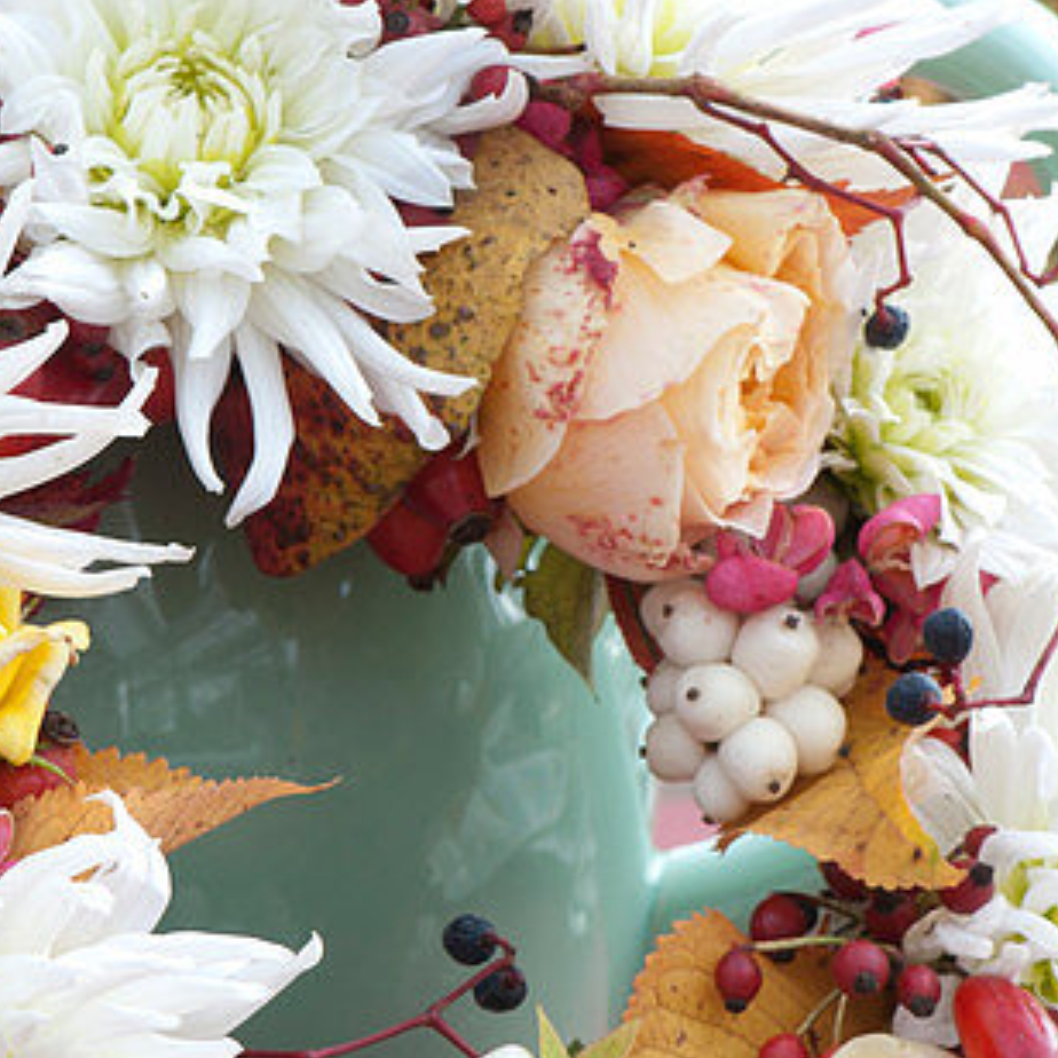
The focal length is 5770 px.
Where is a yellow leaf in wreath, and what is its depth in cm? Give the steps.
Position in the image: (441, 334)
Edges: (273, 571), (554, 156)
Size in the image = sqrt((554 - 273)^2 + (571 - 156)^2) = 501 px
Actual size: about 8.0 cm
Distance = focal length * actual size / size in the image = 5770 * 8.0 / 501 = 92.1 cm
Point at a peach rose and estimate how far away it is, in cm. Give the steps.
Position in the image: (671, 372)
Edges: (527, 523), (826, 207)
Size in the image = sqrt((826 - 527)^2 + (523 - 207)^2) = 435 px
Actual size: about 6.9 cm
Distance = focal length * actual size / size in the image = 5770 * 6.9 / 435 = 91.5 cm
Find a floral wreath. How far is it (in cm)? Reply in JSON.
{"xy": [407, 369], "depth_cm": 88.8}
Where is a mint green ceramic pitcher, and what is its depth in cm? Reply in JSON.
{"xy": [156, 668], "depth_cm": 94.2}
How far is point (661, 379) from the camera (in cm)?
90.1
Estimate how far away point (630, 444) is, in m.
0.908
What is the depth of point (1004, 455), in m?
0.940
